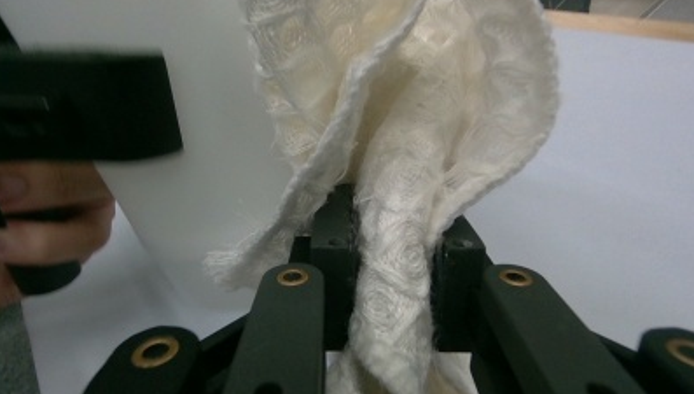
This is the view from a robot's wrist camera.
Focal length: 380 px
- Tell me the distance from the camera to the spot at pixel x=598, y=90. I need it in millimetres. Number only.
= 289
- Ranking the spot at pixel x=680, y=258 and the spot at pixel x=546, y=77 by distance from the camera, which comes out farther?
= spot at pixel x=680, y=258
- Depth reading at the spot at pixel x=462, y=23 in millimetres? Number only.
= 88
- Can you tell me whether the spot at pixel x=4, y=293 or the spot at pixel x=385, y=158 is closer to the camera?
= spot at pixel x=385, y=158
